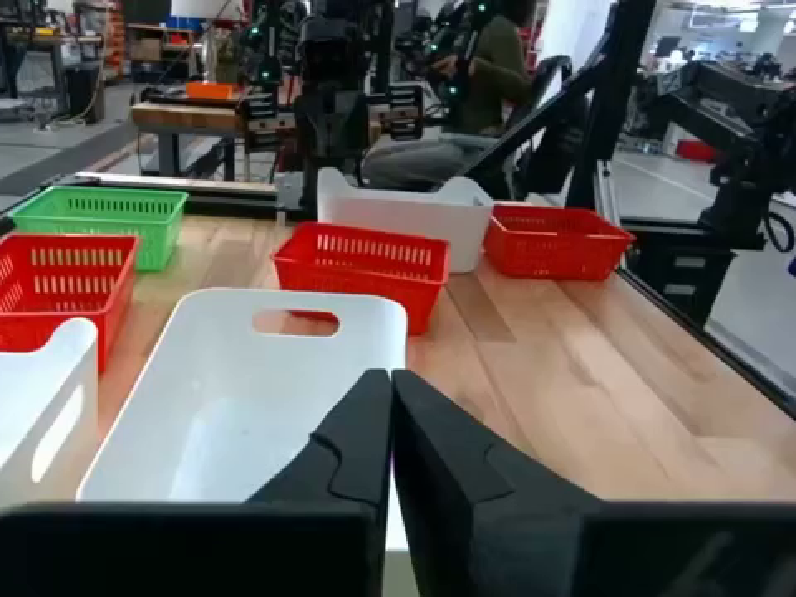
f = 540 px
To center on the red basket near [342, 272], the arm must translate left.
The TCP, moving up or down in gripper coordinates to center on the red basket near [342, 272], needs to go 7.8 cm down.
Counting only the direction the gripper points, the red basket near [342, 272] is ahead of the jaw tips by 34.9 cm.
